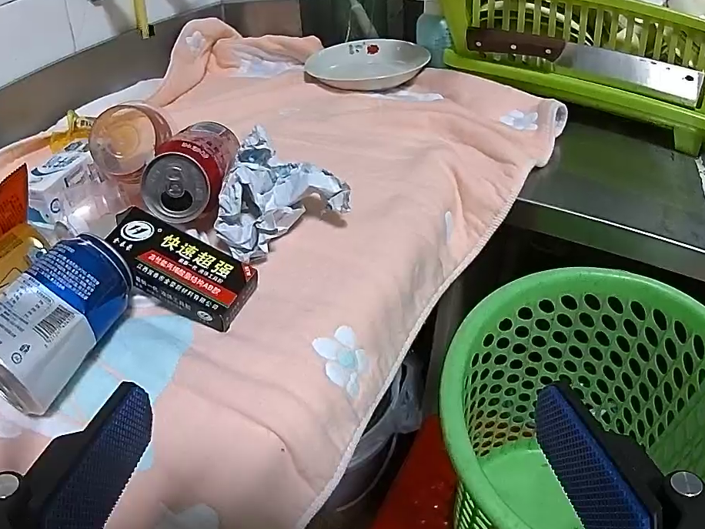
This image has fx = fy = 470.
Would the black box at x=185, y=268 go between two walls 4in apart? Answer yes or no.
Yes.
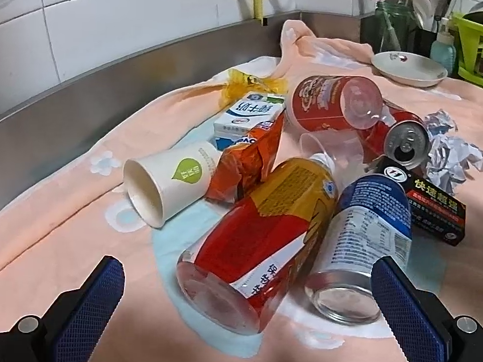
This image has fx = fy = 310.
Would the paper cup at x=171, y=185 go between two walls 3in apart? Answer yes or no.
Yes.
